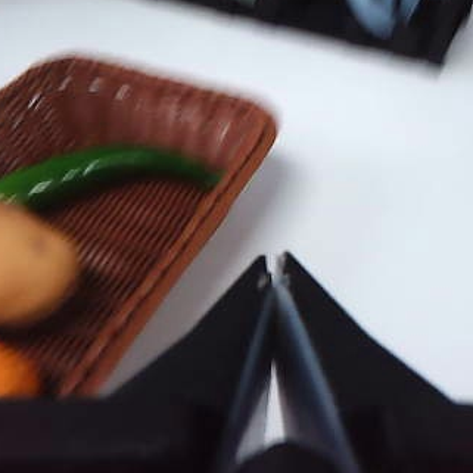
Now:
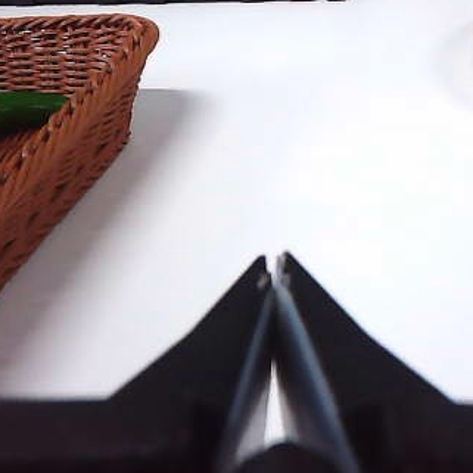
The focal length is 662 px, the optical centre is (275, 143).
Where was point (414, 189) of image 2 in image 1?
[470, 325]
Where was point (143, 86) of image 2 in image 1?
hidden
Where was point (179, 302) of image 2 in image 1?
hidden
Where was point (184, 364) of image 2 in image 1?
on the gripper
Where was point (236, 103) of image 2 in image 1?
[328, 179]
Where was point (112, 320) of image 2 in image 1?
hidden
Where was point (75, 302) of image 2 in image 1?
hidden
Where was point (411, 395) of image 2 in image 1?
on the gripper
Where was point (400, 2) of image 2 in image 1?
out of view
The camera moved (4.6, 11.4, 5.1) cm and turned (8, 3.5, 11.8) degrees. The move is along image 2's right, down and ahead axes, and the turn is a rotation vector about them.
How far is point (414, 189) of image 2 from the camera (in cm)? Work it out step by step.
In image 1: (470, 325)
Lens distortion: small
With the camera's turn undone = (470, 325) rotated by (-8, -3.5, -11.8) degrees = (478, 382)
Disparity in y = 382 - 189 = 193 px
Pixels from centre = 382 - 143 = 239 px
Depth = (focal length * move down - pixels from centre * move ahead) / disparity = (662 * 11.4 - 239 * 5.1) / 193 = (7546.8 - 1218.9) / 193 = 6327.9 / 193 = 32.8 cm
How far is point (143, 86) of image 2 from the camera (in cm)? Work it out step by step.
In image 1: hidden, so can't triangulate
Depth by eye ≈ 46.8 cm
